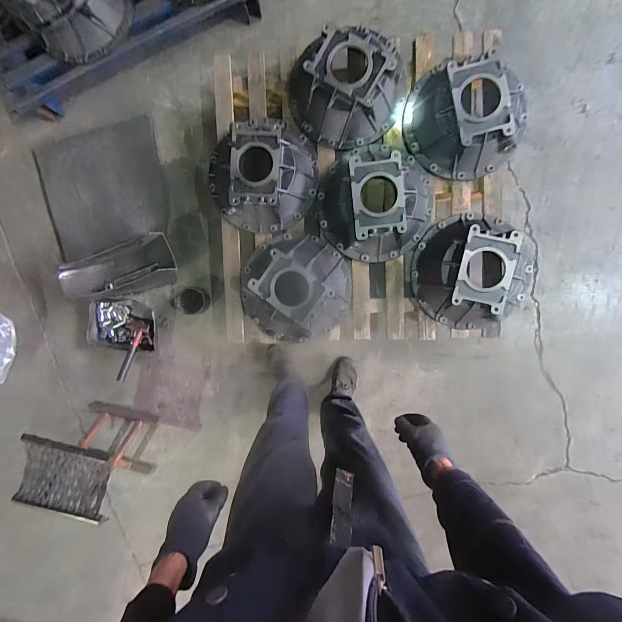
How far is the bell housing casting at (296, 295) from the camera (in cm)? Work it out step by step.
Endpoints: (240, 289), (351, 289)
True span: about 38.9 cm
Apparent span = 351 - 240 = 111 px
Focal length: about 300 px
Depth = focal length * true span / apparent span = 300 * 38.9 / 111 = 105.1 cm
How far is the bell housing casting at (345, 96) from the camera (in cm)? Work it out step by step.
Endpoints: (345, 26), (345, 150)
True span: about 38.9 cm
Apparent span = 150 - 26 = 124 px
Depth = focal length * true span / apparent span = 300 * 38.9 / 124 = 94.1 cm
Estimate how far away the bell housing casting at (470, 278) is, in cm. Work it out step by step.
Endpoints: (406, 271), (534, 271)
True span: about 40.6 cm
Apparent span = 534 - 406 = 128 px
Depth = focal length * true span / apparent span = 300 * 40.6 / 128 = 95.2 cm
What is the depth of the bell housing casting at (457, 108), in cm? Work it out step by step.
Endpoints: (464, 57), (464, 181)
True span: about 39.0 cm
Apparent span = 181 - 57 = 124 px
Depth = focal length * true span / apparent span = 300 * 39.0 / 124 = 94.4 cm
